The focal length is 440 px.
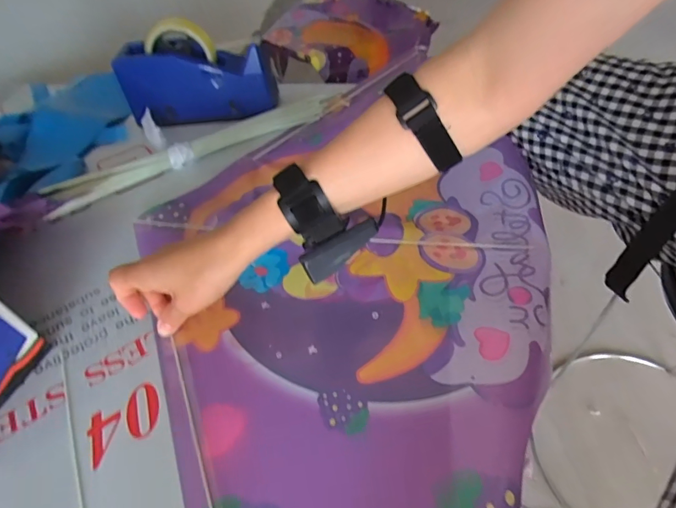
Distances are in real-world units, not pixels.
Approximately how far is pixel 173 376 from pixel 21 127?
540 mm

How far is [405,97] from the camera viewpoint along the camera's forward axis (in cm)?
30.8

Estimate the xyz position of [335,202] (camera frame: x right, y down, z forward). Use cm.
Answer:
(-0.2, -4.0, 34.0)

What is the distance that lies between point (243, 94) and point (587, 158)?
1.477 ft

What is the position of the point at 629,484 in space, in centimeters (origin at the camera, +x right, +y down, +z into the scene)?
(47.6, 37.6, 69.4)

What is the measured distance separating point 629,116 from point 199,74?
20.65 inches

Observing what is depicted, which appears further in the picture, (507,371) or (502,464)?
(507,371)

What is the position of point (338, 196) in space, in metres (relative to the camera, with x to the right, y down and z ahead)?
(0.000, -0.044, 0.336)

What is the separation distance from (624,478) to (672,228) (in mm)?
537

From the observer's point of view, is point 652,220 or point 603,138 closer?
point 652,220

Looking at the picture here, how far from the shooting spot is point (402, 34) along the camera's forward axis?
880mm

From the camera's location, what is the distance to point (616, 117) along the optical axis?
44.8cm

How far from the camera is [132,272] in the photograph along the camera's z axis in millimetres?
360

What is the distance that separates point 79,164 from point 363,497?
21.78 inches

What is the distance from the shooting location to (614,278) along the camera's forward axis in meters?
0.427

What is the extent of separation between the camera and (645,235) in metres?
0.395

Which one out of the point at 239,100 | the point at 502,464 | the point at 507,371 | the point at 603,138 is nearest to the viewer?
the point at 502,464

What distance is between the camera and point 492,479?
0.299 m

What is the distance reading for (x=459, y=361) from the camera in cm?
35.8

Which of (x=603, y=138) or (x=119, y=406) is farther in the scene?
(x=603, y=138)

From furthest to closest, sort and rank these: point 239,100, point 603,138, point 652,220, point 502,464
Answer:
1. point 239,100
2. point 603,138
3. point 652,220
4. point 502,464

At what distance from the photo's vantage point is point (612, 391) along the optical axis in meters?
0.768

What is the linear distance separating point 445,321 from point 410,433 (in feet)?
0.342
